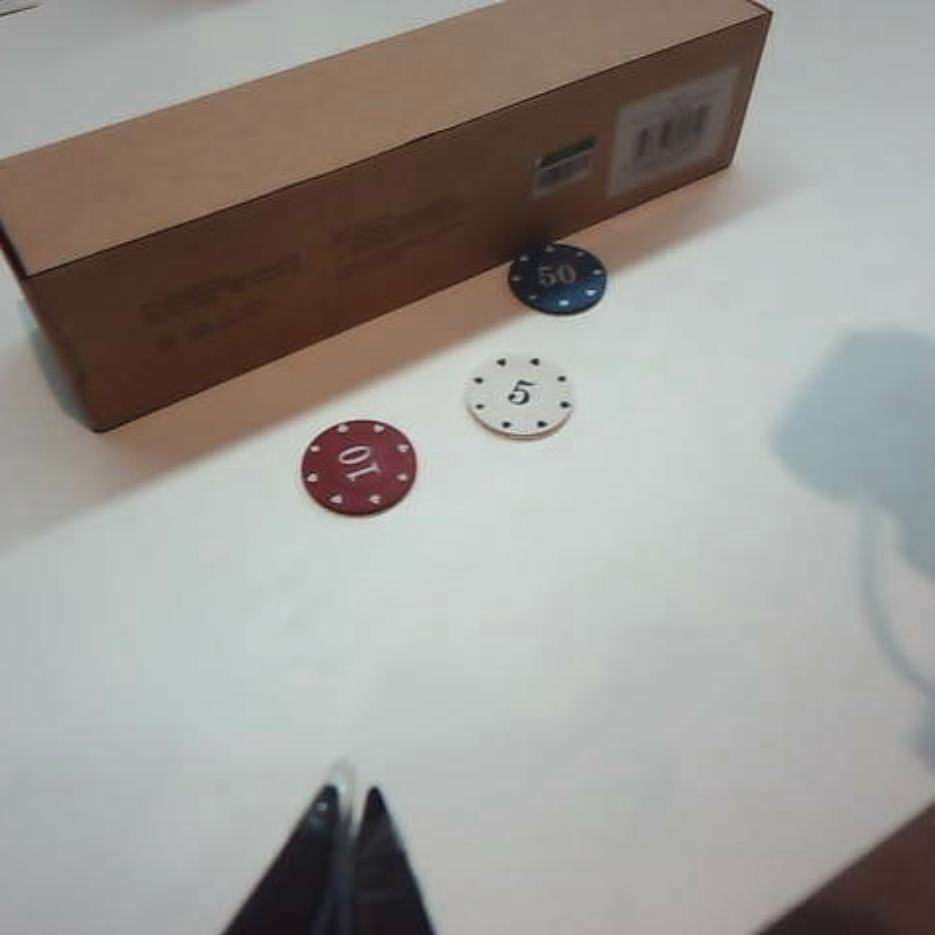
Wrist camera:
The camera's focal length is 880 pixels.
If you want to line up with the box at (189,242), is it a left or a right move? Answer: Left.
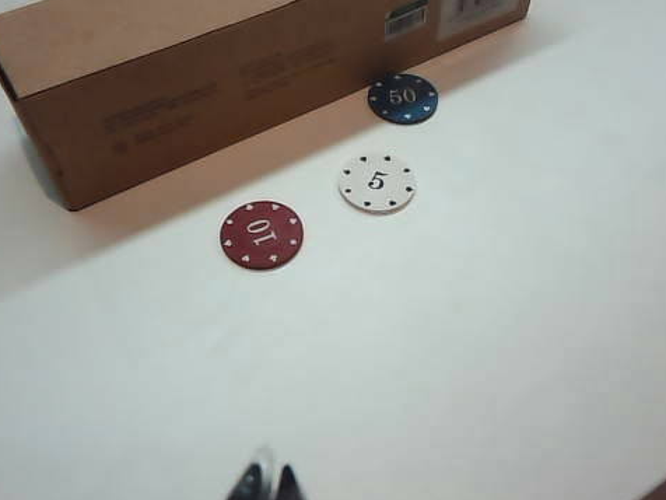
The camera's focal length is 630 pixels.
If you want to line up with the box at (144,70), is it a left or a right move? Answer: Left.
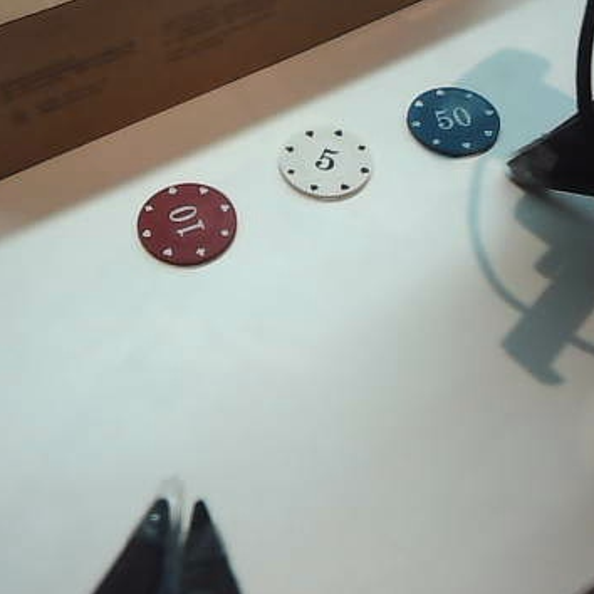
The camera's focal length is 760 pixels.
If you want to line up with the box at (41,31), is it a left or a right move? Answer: Left.
